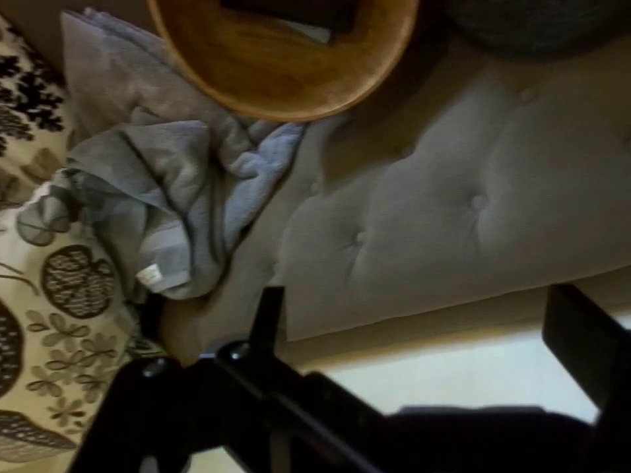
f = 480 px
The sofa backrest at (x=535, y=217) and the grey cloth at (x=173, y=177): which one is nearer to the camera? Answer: Should be the sofa backrest.
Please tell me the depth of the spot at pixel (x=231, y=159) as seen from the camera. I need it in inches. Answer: I'd say 30.1 in.
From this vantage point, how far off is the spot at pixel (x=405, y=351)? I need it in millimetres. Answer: Its depth is about 634 mm.
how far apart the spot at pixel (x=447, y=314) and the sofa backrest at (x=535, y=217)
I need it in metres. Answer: About 0.164 m.
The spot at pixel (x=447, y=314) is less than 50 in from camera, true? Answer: yes
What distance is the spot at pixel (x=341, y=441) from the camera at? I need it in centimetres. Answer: Estimated at 7.9 cm.
